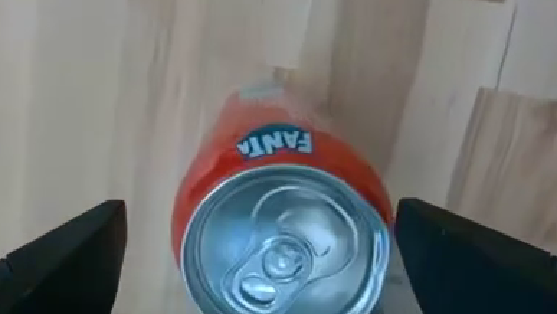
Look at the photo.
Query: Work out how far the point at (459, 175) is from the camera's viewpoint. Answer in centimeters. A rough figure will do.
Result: 25
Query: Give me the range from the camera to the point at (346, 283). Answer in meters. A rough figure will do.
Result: 0.13
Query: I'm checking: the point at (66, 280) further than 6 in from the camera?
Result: No
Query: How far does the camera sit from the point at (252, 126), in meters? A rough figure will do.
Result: 0.13
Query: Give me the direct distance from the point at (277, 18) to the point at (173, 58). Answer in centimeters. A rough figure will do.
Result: 5
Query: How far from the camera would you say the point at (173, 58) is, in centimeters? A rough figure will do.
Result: 23
